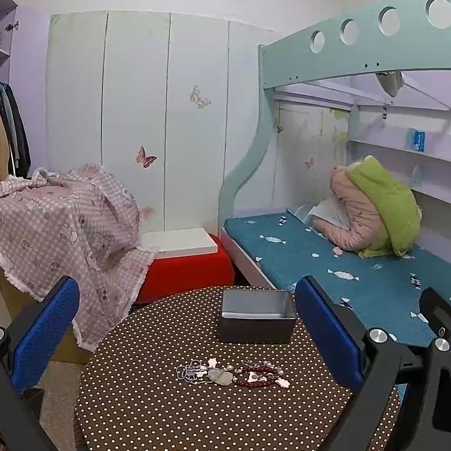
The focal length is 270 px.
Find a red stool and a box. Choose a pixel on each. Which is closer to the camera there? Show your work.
Red stool: pixel (171, 276), depth ≈ 150.3 cm
Box: pixel (253, 317), depth ≈ 44.1 cm
Comparison: 44.1 < 150.3
Closer to the camera: box
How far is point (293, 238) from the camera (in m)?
1.560
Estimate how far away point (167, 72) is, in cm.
151.7
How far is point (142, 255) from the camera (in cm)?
146.6
